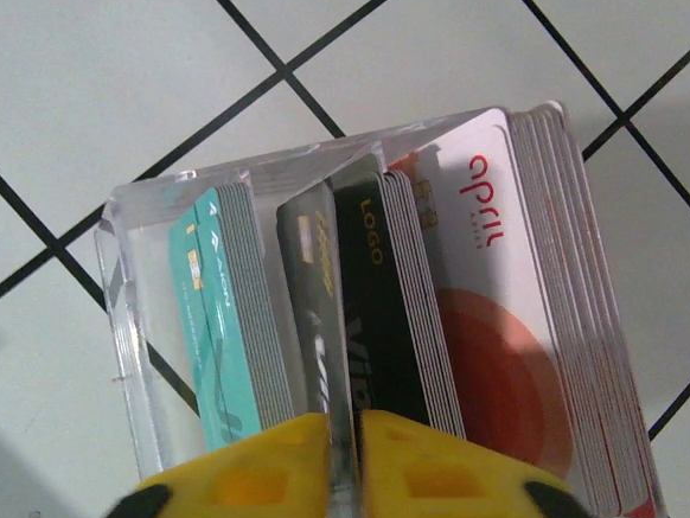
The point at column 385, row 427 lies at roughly 0.08 m from the camera.
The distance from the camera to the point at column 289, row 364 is 0.11 m.
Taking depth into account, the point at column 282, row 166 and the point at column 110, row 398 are 0.10 m apart.
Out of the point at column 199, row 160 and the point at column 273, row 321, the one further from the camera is the point at column 199, row 160.
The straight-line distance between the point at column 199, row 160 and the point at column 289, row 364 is 0.09 m.
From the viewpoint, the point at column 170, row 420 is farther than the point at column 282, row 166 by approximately 0.04 m.
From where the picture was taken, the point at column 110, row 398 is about 0.15 m away.
